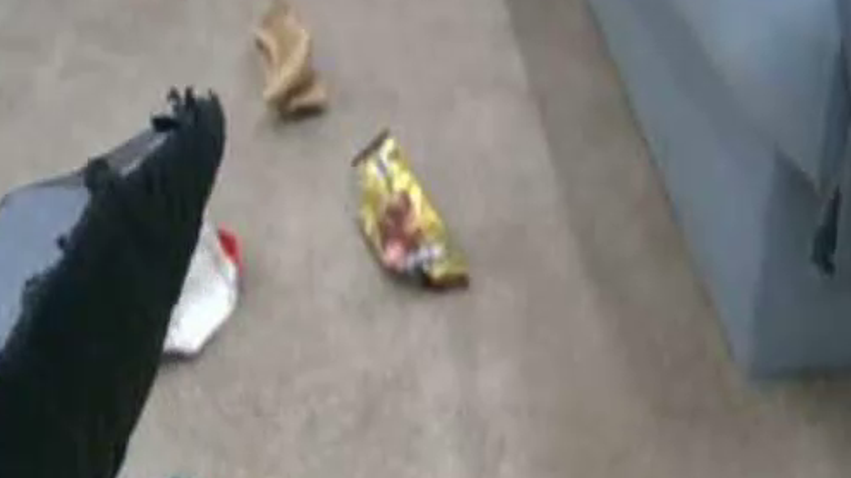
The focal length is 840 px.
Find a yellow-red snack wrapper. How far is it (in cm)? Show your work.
Location: (399, 222)
Edges: (367, 242), (431, 205)
Size in the image = sqrt((431 - 367)^2 + (242 - 205)^2) = 74 px
Actual size: about 7.2 cm
Depth = focal length * actual size / size in the image = 840 * 7.2 / 74 = 81.7 cm
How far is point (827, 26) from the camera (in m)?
0.542
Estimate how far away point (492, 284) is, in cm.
81.5
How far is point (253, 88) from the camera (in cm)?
108.5
